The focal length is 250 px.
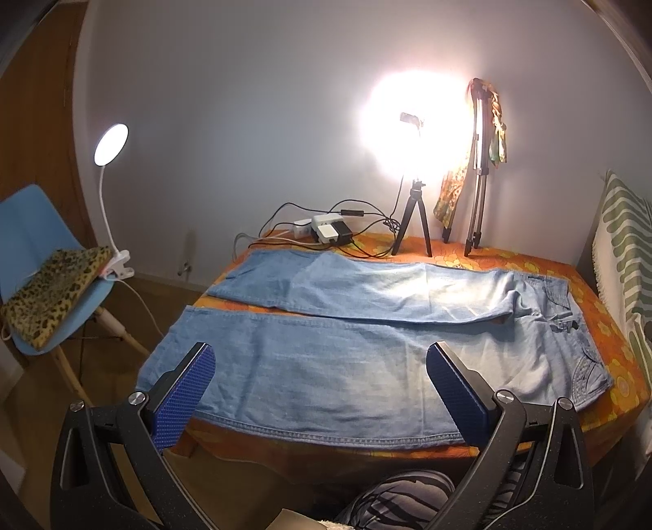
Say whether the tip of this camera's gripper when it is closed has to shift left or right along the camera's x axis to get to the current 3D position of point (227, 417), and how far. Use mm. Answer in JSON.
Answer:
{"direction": "left", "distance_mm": 125}

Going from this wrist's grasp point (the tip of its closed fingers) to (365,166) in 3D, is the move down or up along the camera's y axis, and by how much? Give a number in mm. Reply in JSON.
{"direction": "up", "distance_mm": 329}

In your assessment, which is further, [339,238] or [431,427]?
[339,238]

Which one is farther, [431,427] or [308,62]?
[308,62]

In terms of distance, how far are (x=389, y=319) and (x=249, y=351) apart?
0.24 meters

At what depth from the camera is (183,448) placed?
0.45m

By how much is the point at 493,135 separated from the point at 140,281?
173.6 cm

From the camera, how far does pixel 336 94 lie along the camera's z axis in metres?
0.57

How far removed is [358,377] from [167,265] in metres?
1.15

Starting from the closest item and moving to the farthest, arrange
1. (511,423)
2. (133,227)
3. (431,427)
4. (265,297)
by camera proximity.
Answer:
(511,423)
(431,427)
(265,297)
(133,227)

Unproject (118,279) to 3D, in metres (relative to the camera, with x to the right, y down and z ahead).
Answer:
(-0.541, 0.024, 0.505)

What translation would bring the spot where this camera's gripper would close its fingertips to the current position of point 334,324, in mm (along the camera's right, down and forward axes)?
(22, 60, 300)

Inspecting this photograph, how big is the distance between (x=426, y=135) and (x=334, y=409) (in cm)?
66.4

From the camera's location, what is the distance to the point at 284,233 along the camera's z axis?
29.89 inches

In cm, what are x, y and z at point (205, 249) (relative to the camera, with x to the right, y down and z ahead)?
(-49.5, -8.6, 97.9)

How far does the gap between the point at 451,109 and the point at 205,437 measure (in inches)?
37.65

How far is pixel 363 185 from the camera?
27.33 inches

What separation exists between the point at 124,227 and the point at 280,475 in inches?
53.97

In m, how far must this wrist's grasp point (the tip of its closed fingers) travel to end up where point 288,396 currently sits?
0.23

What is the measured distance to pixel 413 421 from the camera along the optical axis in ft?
0.86

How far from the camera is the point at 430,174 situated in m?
0.62

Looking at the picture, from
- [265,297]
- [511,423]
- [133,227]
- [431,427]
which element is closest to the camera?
[511,423]

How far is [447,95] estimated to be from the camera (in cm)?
48.4

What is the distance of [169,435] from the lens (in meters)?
0.06

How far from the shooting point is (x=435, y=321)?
16.08 inches

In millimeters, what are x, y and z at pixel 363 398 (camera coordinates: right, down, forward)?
(56, 172, 300)
